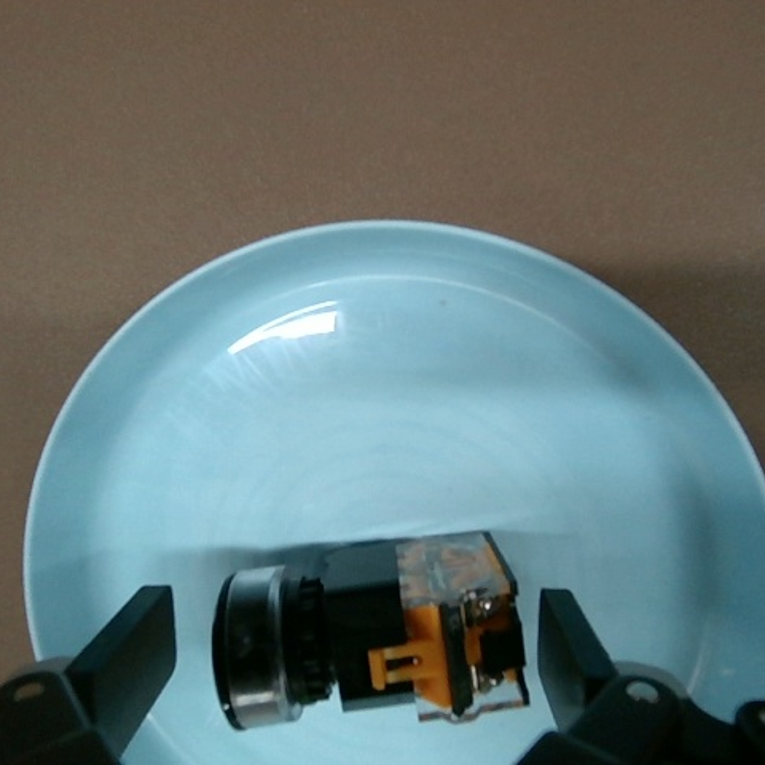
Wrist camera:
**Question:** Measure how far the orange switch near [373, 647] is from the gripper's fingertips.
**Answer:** The gap is 3.4 cm.

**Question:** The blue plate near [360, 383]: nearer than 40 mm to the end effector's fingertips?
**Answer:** Nope.

